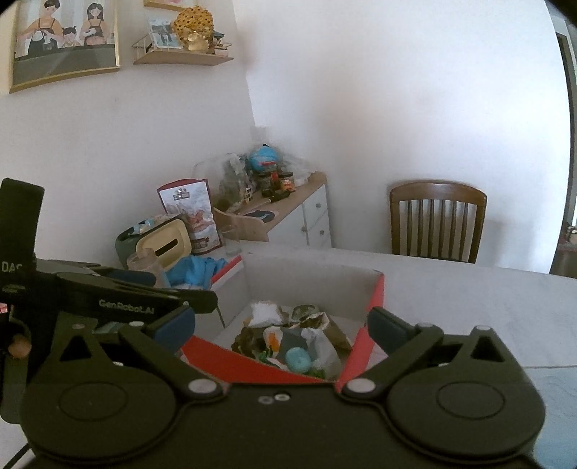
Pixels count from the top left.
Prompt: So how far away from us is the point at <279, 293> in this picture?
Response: 51.4 cm

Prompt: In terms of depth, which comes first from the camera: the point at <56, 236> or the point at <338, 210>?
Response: The point at <56, 236>

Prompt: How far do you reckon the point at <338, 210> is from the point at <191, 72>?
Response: 94.9 cm

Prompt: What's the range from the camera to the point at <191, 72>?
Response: 87.7 cm

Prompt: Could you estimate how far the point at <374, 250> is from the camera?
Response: 133.3 cm

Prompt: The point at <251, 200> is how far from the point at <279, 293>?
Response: 67.5 cm

